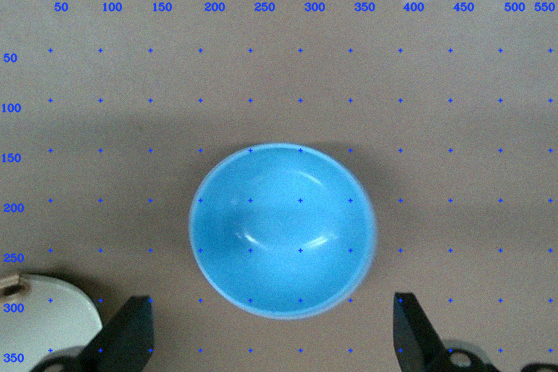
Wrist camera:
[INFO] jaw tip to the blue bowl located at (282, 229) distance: 183 mm
